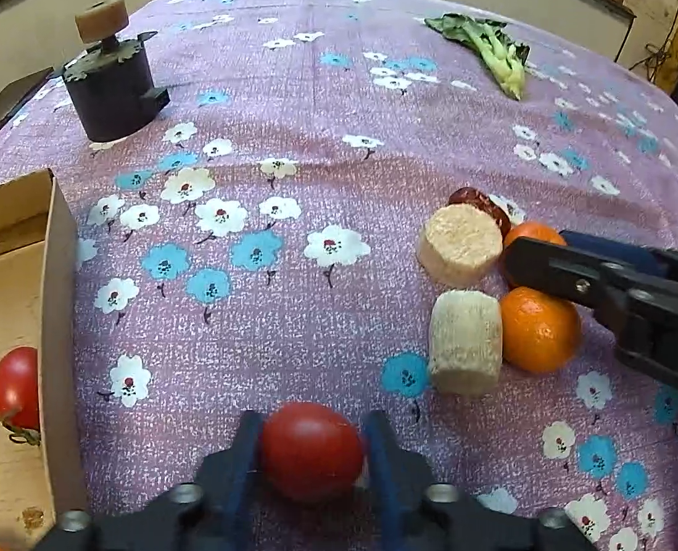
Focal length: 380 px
Which one is less deep in the scene, the point at <574, 218> or the cardboard box seen at <56, 314>? The cardboard box seen at <56, 314>.
Work out how far the red tomato seen at <311, 451> is from the point at <254, 516>. I need it in centimeters. Roughly is fine. It's about 4 centimeters.
Estimate the camera's range to the red tomato seen at <311, 451>. I need it in centimeters. Roughly is fine. Approximately 9 centimeters.
The point at <41, 71> closer than the point at <24, 519>? No.
